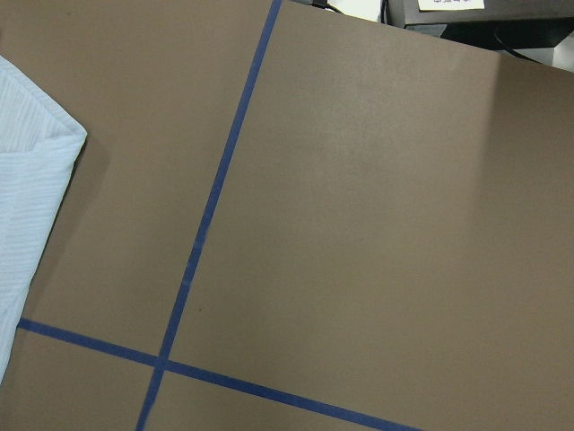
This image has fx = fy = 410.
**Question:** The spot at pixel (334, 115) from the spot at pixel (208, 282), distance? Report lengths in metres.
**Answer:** 0.215

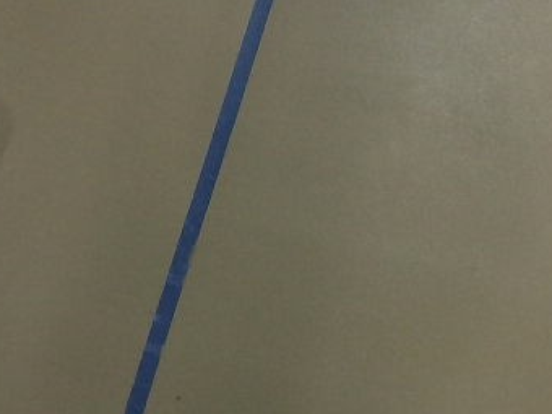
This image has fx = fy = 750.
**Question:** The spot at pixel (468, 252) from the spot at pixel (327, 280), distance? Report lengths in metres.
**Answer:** 0.079

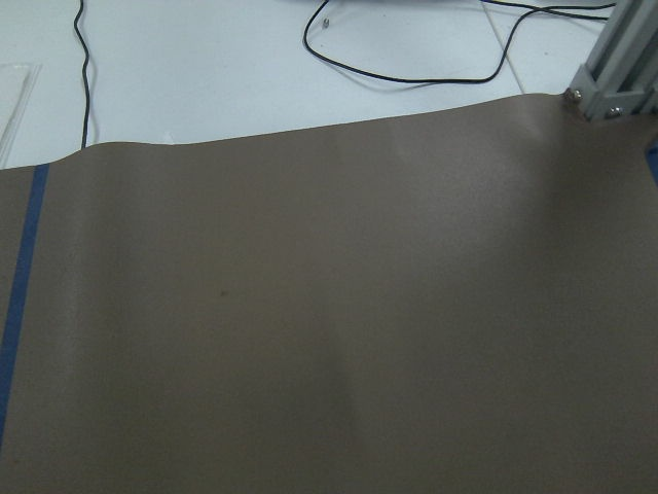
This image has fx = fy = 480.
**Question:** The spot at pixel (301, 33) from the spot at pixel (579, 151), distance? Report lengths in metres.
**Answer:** 0.349

